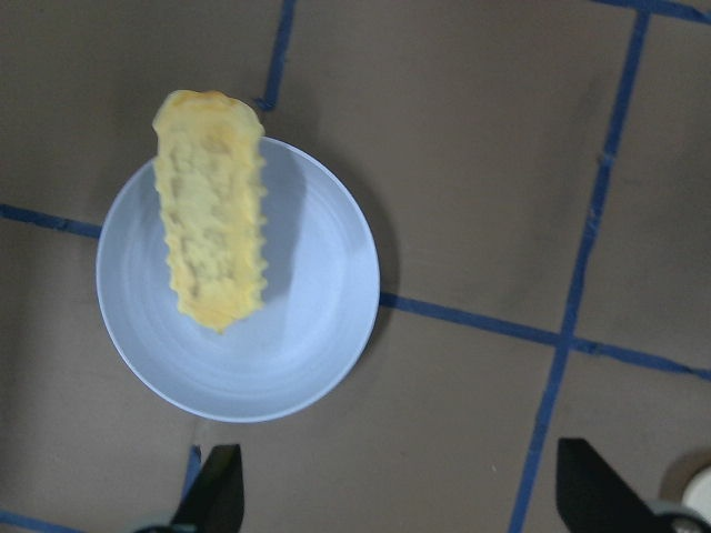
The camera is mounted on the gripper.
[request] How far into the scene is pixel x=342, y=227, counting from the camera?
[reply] 36.7 cm
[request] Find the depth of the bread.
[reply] 32.4 cm
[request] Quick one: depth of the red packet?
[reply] can't see any red packet
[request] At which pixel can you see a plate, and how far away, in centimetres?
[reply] x=307, y=345, 37.8 cm
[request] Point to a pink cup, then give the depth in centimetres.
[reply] not in the image
